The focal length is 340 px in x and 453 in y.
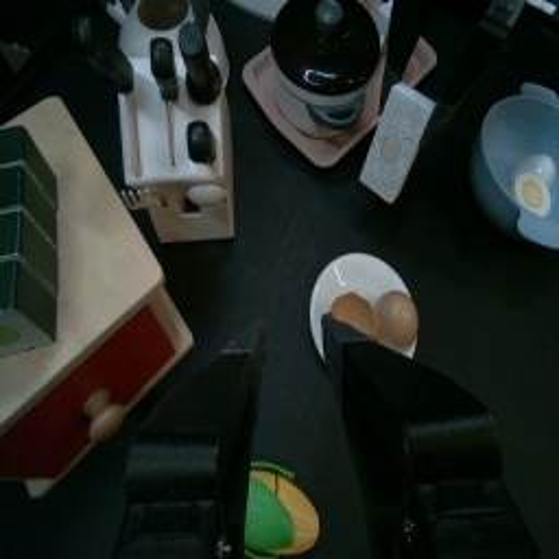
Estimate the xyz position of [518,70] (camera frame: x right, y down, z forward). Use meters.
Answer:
(0.304, -0.203, 0.434)

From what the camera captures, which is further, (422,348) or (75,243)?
(422,348)

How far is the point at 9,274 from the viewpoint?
159 millimetres

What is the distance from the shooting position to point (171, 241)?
13.19 inches

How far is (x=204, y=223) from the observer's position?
315 millimetres

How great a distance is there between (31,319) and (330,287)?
0.762ft

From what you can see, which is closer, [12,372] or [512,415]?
[12,372]

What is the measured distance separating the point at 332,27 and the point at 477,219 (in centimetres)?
21.2

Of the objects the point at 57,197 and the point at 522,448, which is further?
the point at 522,448

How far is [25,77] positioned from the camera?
0.389 m

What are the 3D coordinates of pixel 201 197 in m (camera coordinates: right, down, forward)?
(-0.064, -0.051, 0.277)

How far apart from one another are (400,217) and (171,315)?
0.243m

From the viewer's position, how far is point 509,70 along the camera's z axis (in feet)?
1.417

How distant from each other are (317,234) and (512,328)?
7.90 inches

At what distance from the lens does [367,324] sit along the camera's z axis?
0.288 m

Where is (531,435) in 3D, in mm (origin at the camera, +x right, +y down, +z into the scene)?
(223, 102, 301)

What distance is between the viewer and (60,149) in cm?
22.9

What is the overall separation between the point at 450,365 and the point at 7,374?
1.097 feet

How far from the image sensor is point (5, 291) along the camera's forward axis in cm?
15.6

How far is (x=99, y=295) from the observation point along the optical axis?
0.199 meters

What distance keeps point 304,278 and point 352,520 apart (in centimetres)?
16.3
